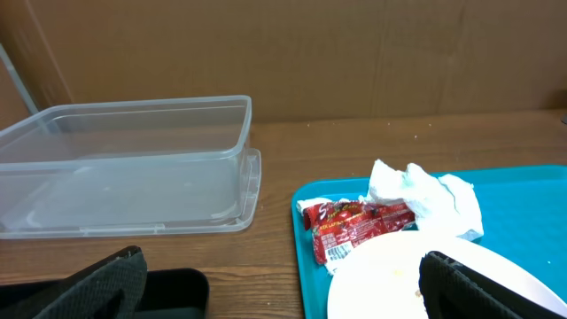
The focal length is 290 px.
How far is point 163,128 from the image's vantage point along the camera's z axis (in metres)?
0.451

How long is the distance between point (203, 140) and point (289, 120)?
0.720ft

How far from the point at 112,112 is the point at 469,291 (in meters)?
0.492

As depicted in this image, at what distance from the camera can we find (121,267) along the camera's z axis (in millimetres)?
81

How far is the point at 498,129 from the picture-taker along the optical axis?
21.38 inches

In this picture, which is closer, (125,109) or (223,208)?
(223,208)

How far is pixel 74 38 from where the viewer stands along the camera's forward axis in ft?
1.776

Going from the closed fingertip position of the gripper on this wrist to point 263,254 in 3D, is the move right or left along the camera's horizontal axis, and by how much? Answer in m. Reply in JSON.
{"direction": "left", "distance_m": 0.022}

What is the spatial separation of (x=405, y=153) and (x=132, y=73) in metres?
0.543

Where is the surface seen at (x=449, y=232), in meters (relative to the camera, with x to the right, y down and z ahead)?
(0.165, 0.072, 0.287)

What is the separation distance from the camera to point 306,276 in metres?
0.274

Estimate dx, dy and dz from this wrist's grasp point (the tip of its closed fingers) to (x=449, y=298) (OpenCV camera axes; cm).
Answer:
(4.7, 0.5, -1.5)

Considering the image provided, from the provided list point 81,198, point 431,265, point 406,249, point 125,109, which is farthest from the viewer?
point 125,109

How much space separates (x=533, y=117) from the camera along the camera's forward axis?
58.4 centimetres

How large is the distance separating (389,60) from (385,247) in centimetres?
40.8

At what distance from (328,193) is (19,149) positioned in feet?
1.346

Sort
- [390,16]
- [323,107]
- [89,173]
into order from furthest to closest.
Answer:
[323,107] > [390,16] > [89,173]

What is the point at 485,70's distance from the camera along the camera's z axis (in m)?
0.568

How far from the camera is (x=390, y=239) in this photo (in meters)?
0.284

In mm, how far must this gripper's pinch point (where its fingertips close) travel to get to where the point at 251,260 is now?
224

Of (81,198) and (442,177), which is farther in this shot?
(442,177)

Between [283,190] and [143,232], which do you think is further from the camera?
[283,190]

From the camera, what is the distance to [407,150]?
0.492 m

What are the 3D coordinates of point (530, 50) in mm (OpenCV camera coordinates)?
(472, -213, 548)

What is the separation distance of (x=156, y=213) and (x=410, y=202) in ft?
0.950

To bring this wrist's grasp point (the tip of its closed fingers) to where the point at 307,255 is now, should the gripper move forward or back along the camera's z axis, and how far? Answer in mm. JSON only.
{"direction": "forward", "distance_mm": 205}

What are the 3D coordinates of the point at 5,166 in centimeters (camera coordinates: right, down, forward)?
(-29.1, 0.6, 29.7)
